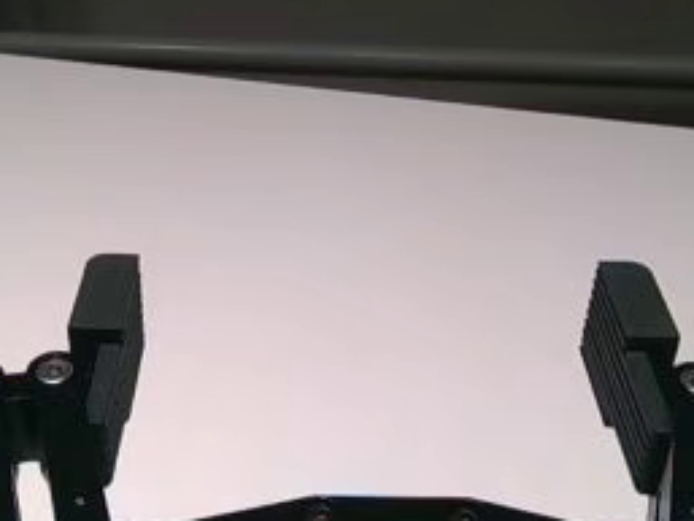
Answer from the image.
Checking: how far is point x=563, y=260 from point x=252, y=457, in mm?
Roughly 137 mm.
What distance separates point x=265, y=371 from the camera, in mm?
I'd estimate 324 mm.
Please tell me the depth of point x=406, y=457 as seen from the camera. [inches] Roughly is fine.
Close to 12 in.
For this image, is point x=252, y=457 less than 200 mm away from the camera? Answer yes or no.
no
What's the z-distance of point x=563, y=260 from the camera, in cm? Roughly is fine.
37 cm or so.
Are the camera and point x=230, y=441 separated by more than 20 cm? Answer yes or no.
yes
